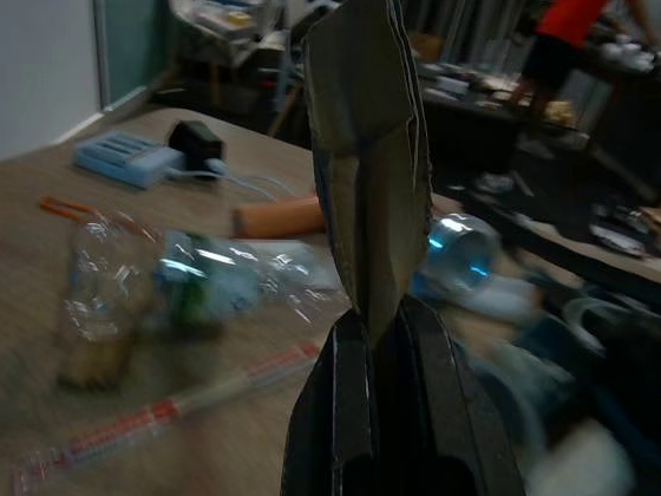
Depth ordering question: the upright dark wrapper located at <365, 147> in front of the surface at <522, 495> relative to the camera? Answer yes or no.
No
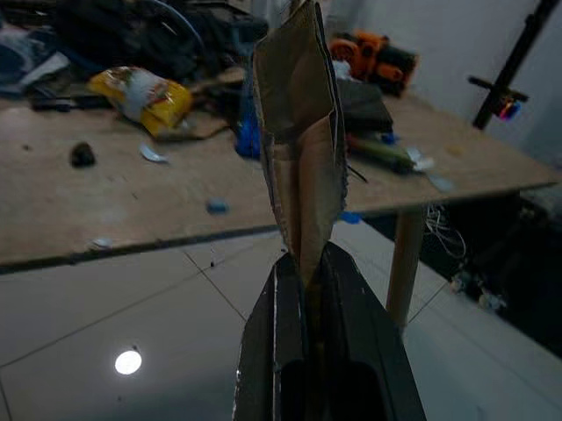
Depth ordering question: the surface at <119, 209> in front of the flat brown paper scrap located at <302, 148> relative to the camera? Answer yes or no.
No
